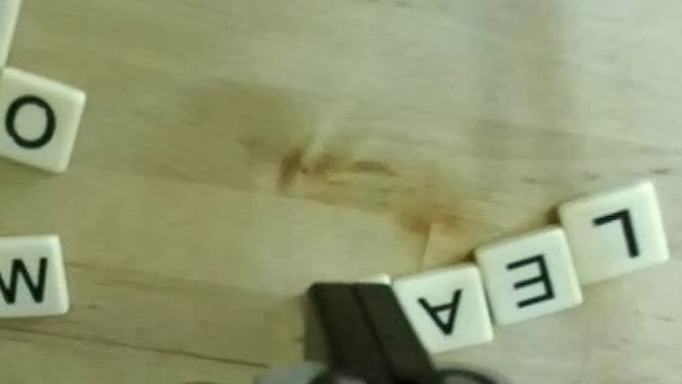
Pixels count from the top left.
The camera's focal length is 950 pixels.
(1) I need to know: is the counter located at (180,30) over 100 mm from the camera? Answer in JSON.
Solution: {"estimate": true}
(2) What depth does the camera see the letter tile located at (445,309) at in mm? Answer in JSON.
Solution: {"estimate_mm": 216}
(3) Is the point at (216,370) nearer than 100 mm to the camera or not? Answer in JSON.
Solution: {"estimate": false}
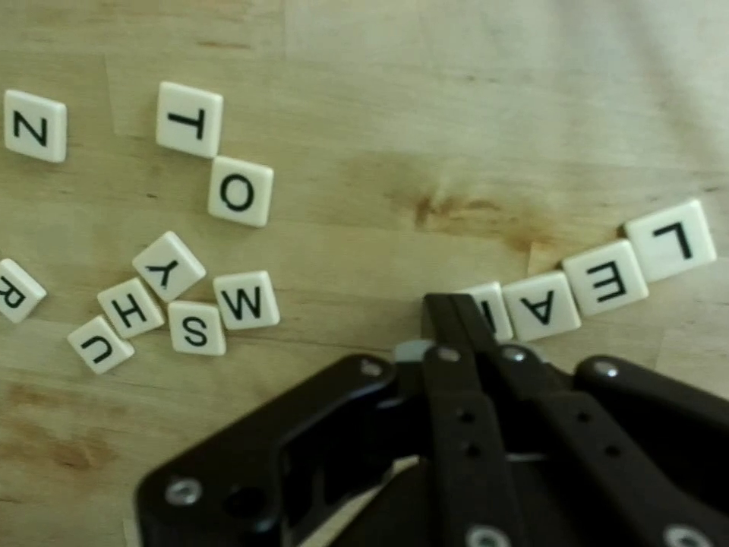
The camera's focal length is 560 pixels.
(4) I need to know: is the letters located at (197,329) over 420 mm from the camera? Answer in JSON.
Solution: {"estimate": false}
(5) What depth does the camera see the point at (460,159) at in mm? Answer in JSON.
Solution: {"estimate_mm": 160}
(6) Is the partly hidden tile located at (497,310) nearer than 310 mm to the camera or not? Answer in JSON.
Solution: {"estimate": true}
